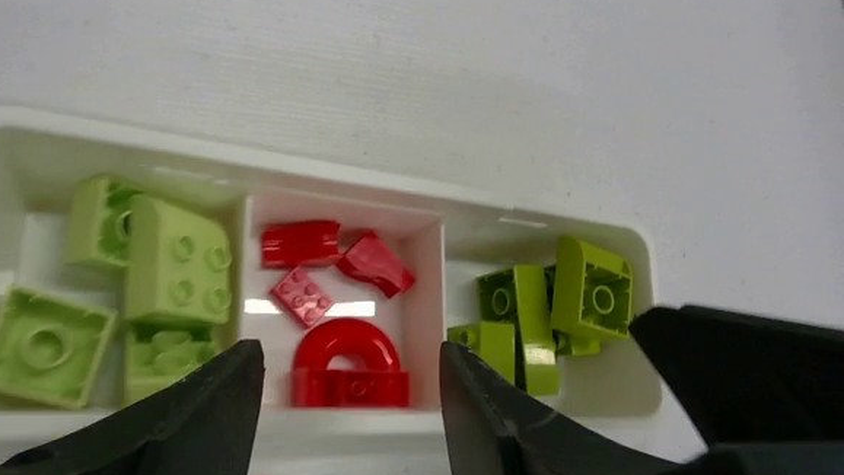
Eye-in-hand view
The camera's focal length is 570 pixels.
<question>The white tray seen at (x=19, y=158) is the destination. Which way should the tiny red lego seen at (x=369, y=261) be pushed: left or right?</question>
<answer>left</answer>
<question>Vertical direction only, in the image: which way is the white tray seen at (x=19, y=158) from the tiny red lego seen at (x=369, y=261), up or down?</question>
<answer>up</answer>
